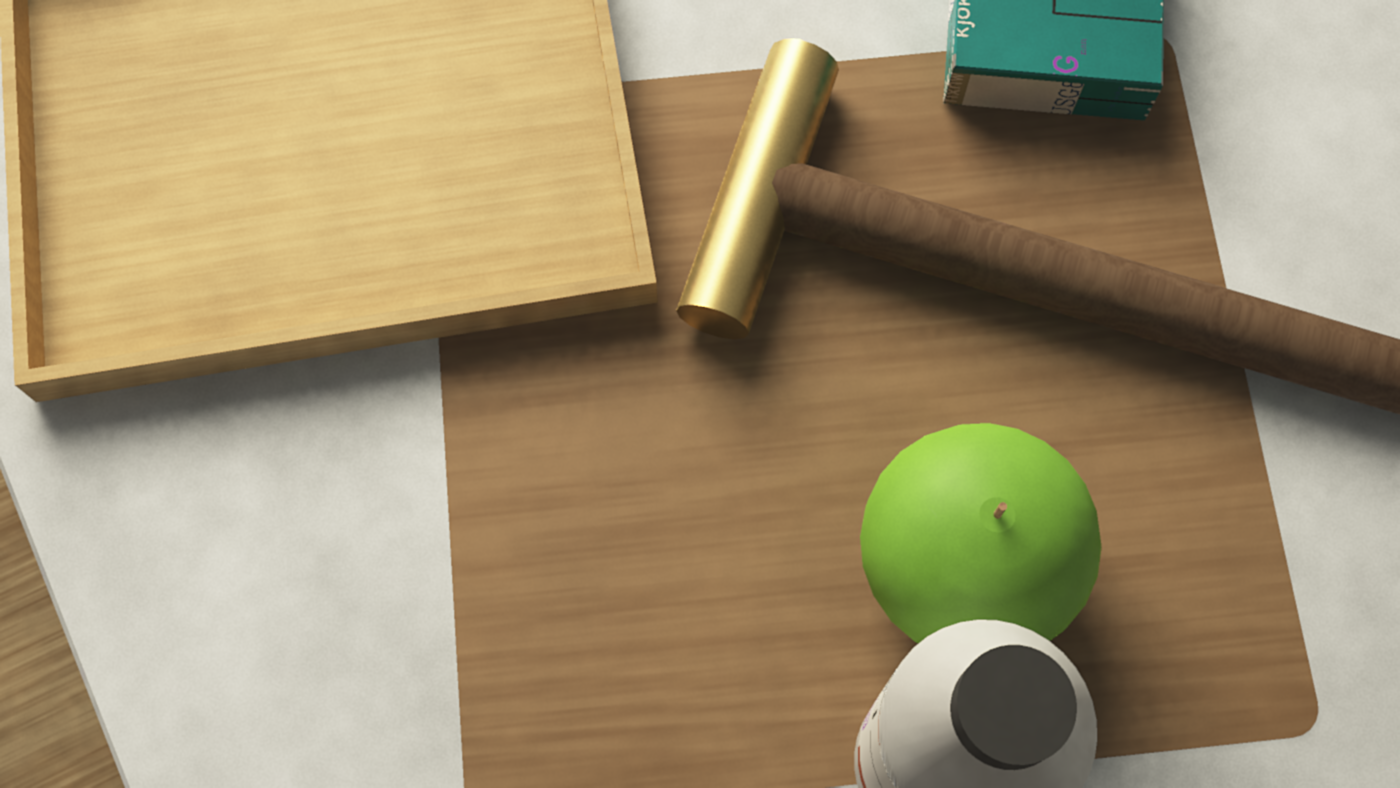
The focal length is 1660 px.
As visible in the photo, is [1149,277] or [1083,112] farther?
[1083,112]

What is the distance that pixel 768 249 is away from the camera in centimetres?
58.6

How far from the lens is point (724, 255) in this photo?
0.58m

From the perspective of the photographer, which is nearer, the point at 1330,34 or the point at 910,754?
the point at 910,754

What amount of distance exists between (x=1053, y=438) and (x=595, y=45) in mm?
227

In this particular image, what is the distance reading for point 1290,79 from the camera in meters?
0.63

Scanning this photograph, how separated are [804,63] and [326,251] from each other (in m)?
0.19

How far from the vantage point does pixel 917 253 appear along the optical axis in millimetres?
586

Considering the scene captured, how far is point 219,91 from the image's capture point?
627mm

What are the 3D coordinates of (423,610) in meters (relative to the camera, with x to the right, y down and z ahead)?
(-0.094, 0.074, 0.567)

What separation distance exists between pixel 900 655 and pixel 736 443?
0.305 ft

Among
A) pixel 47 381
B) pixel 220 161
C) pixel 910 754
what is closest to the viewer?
pixel 910 754

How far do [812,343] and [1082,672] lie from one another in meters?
0.15

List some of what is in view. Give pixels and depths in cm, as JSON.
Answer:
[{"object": "bottle", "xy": [979, 715], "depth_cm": 41.5}]

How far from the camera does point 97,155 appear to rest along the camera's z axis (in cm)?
61.9

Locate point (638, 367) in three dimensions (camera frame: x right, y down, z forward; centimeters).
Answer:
(-2.2, -0.9, 59.4)

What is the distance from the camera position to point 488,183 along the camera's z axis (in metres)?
0.61

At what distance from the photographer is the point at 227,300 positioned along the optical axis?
60.0 cm
